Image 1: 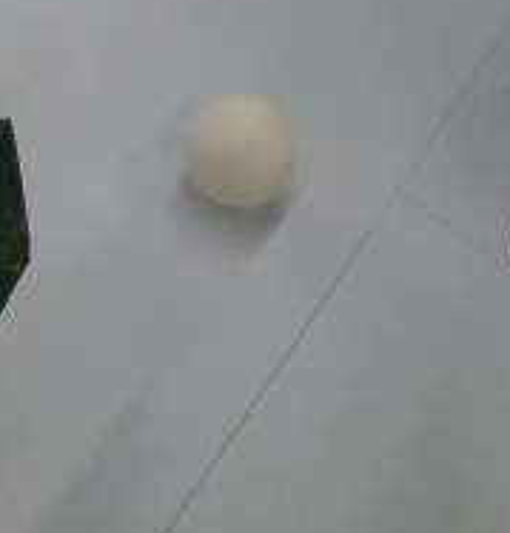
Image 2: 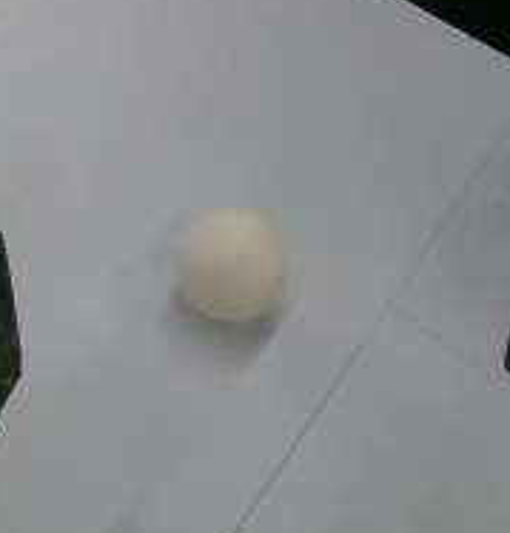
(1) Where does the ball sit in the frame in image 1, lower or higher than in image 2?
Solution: Higher.
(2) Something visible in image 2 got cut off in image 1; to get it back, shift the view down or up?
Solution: Up.
